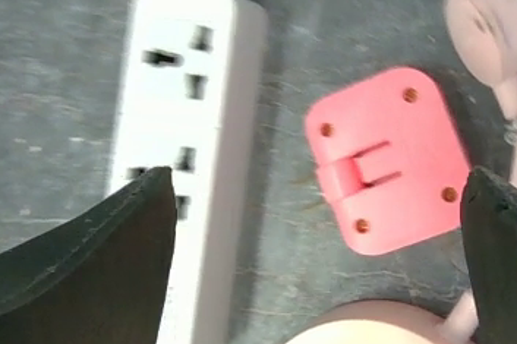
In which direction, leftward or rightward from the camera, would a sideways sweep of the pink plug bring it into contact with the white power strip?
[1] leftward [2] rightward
1
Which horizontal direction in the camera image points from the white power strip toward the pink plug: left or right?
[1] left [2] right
2
